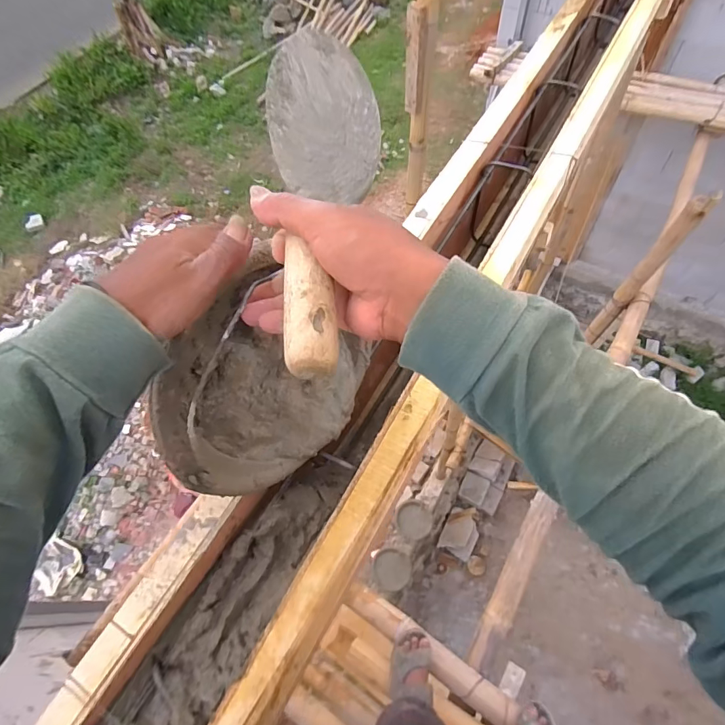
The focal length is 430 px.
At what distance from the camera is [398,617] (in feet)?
4.040

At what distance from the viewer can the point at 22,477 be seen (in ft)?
0.722

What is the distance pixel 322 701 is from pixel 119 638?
97.0cm

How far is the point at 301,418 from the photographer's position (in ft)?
1.571

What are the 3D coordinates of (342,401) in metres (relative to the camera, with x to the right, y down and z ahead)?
(-0.023, 0.045, 0.507)

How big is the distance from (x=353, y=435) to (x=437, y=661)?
0.837m

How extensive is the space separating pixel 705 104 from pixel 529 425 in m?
2.492

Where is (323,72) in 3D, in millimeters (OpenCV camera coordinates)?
(-28, -214, 315)

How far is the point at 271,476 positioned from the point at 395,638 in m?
0.993

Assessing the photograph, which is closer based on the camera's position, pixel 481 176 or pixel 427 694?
pixel 481 176

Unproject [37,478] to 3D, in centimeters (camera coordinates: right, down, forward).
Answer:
(-16.8, 6.0, 23.0)

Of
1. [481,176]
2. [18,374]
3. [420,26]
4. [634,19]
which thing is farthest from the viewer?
[420,26]

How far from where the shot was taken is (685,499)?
186mm

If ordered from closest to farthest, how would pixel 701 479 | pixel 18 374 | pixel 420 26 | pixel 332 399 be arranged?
1. pixel 701 479
2. pixel 18 374
3. pixel 332 399
4. pixel 420 26

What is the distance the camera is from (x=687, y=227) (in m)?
1.334

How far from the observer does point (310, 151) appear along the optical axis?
33.1 centimetres

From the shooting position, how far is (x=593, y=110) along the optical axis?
0.708m

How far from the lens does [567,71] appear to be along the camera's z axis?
3.312 feet

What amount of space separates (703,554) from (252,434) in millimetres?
380

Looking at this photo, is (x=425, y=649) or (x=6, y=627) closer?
(x=6, y=627)

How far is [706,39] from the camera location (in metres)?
1.952

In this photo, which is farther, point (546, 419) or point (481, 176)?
point (481, 176)

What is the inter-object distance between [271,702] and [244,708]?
0.076ft
